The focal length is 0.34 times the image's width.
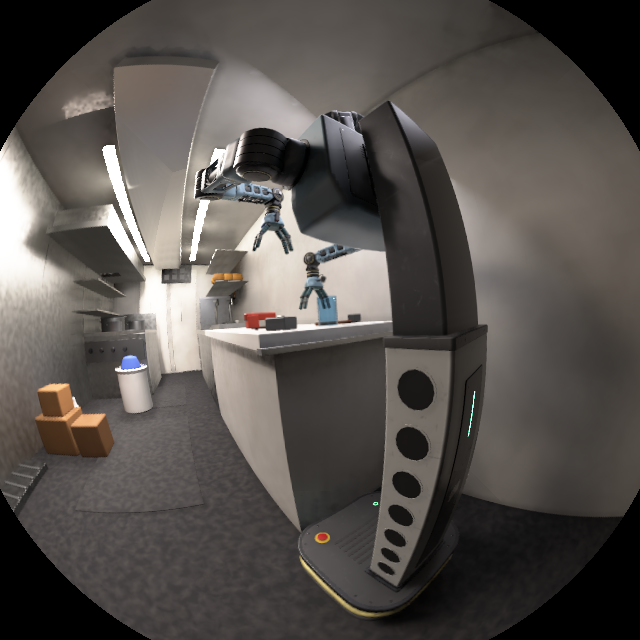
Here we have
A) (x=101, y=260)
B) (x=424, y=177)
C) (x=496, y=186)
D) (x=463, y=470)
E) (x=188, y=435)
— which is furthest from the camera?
(x=101, y=260)

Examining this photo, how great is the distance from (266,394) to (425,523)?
624mm

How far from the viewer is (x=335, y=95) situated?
0.882 metres

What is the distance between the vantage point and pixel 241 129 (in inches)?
43.89

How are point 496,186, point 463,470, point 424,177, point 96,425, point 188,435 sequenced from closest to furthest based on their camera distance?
point 424,177
point 463,470
point 496,186
point 96,425
point 188,435

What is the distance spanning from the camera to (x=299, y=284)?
1864 millimetres

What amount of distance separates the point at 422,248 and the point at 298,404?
59.4 cm

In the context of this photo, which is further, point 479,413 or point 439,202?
point 479,413

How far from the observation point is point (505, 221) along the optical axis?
57.6 cm

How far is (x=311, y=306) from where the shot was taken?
5.668ft

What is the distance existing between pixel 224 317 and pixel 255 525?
150.74 inches

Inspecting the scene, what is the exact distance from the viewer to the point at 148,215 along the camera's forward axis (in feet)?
5.763

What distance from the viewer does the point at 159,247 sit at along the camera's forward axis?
8.858 ft

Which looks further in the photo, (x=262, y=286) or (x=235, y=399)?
(x=262, y=286)

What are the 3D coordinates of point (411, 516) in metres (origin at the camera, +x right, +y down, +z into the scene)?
(0.153, 0.328, 0.236)

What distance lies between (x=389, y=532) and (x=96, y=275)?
4.547m

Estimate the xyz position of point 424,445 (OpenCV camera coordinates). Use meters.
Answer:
(0.141, 0.170, 0.237)

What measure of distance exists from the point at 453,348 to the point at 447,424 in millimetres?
97

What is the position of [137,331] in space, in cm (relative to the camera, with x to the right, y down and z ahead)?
(-257.1, 16.2, 231.6)

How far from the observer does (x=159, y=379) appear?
125.66 inches

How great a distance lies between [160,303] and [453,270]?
506.0 cm

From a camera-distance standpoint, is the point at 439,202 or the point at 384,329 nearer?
the point at 439,202

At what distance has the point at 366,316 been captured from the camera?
1.257 m
